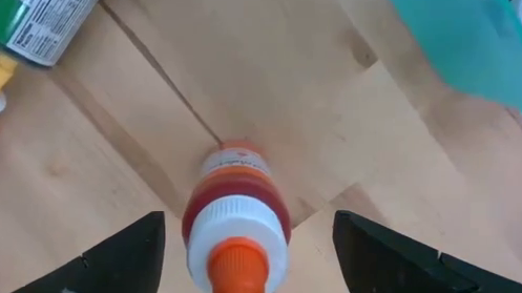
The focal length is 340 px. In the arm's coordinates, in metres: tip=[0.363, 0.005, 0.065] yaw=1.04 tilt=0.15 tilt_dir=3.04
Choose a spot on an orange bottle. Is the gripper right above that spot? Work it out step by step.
Orange bottle: at (235, 231)
Spot straight below the gripper: (260, 231)
Offset right in the picture ≈ -0.007 m
Offset up in the picture ≈ 0.005 m
Picture right, in the arm's axes = (cos(yaw), sin(yaw)) = (cos(1.04), sin(1.04)) = (0.506, 0.862)
Picture up, in the arm's axes = (-sin(yaw), cos(yaw)) = (-0.862, 0.506)
Move = offset right × picture right + offset up × picture up = -0.007 × (0.506, 0.862) + 0.005 × (-0.862, 0.506) = (-0.008, -0.004) m
Goal = tip + move = (0.363, 0.005) + (-0.008, -0.004) = (0.355, 0.001) m
Distance to move = √((-0.008)² + (-0.004)²) = 0.009 m
Lined up (within 0.02 m)? 0.009 < 0.02, so yes
